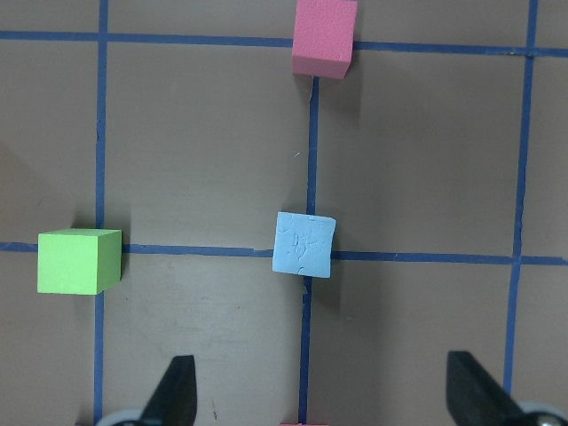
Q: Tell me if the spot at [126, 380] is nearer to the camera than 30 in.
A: Yes
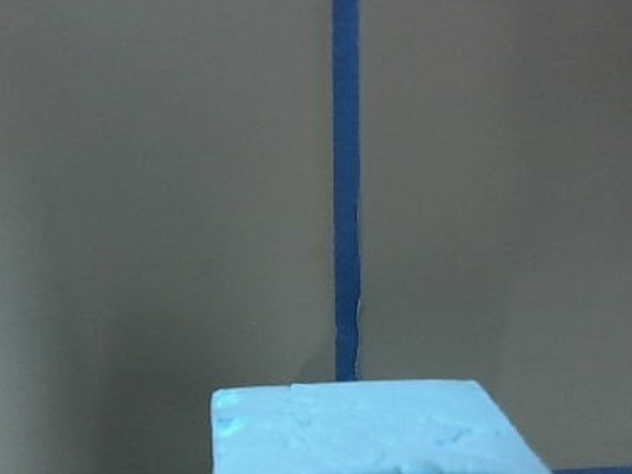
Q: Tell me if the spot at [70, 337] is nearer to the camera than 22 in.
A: Yes
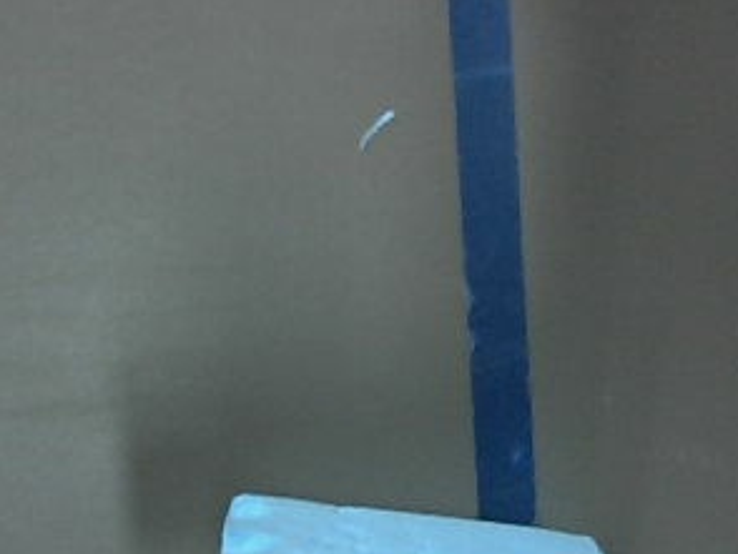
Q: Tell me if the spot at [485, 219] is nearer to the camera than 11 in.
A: Yes
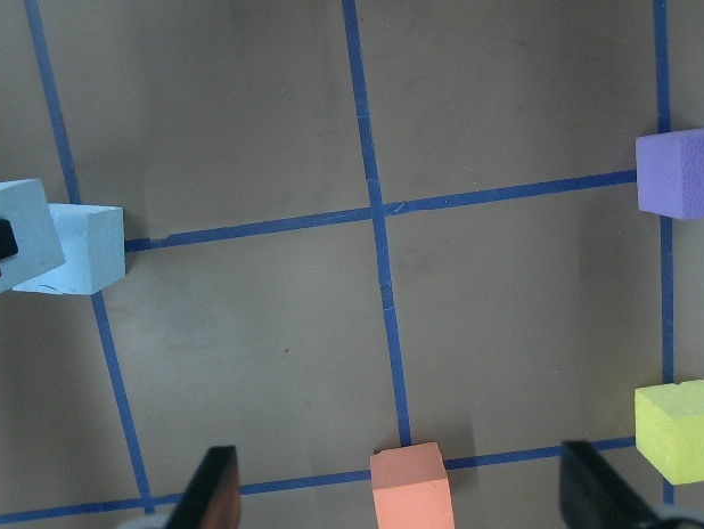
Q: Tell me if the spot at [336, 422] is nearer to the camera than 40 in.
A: Yes
